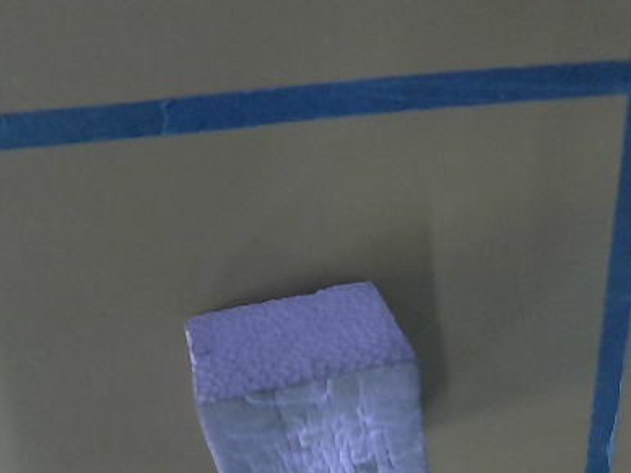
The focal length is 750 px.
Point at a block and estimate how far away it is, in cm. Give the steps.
Pixel: (306, 381)
Edge pixels: (215, 459), (419, 412)
Size in pixels = sqrt((419 - 215)**2 + (459 - 412)**2) = 209 px
Real size ~ 5.4 cm
Distance = focal length * real size / size in pixels = 750 * 5.4 / 209 = 19.4 cm
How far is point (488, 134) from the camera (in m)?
0.22
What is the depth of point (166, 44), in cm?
20.6
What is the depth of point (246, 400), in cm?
18.6
